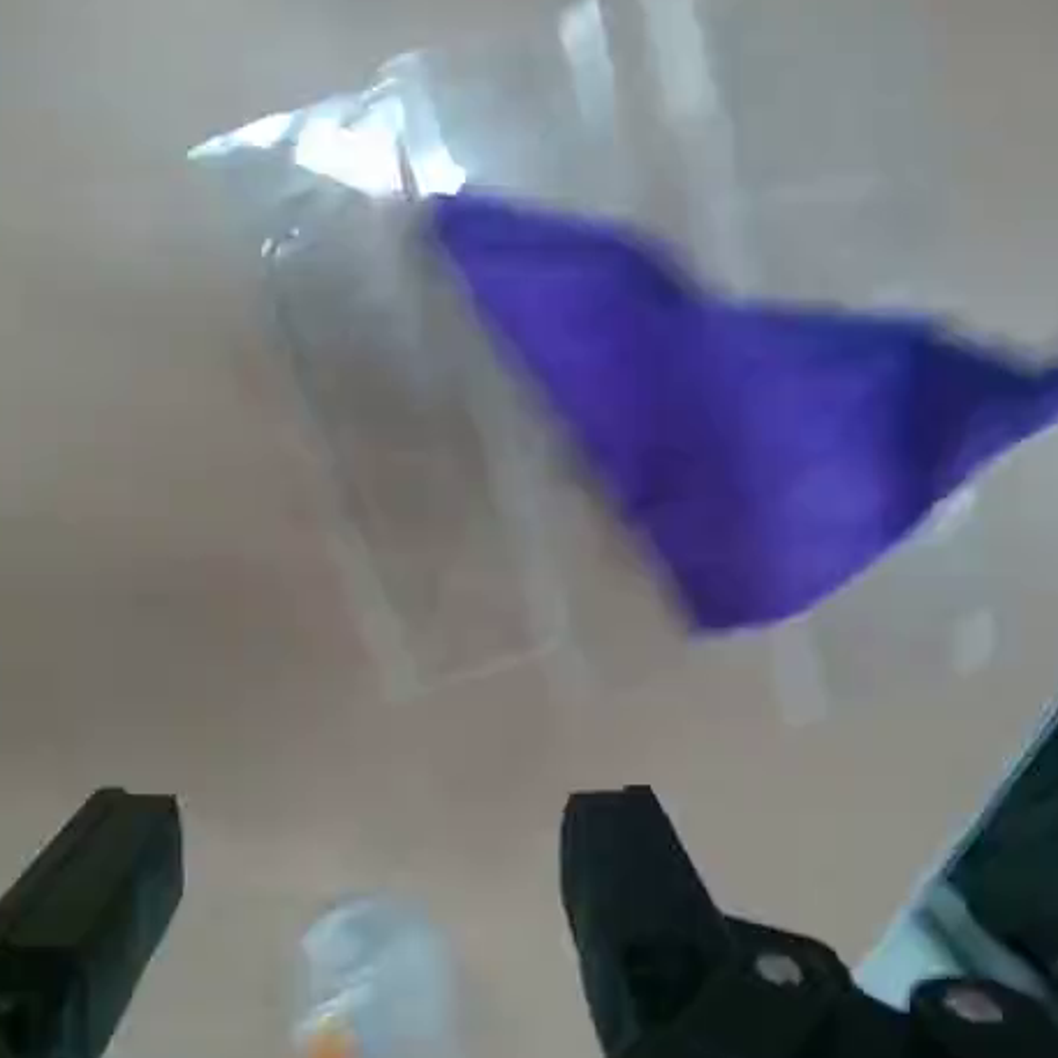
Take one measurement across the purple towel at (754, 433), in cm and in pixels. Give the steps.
True size ≈ 13.0 cm
Endpoints: (714, 628), (781, 306)
Apparent size = √((781 − 714)² + (628 − 306)²) = 329 px
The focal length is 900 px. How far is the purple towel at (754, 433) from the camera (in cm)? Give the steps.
Depth = focal length × true size / apparent size = 900 × 13.0 / 329 = 35.6 cm
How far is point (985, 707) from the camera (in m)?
0.552
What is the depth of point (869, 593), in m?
0.518
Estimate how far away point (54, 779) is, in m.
0.504
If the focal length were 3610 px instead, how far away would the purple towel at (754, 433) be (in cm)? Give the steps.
Depth = focal length × true size / apparent size = 3610 × 13.0 / 329 = 142.6 cm
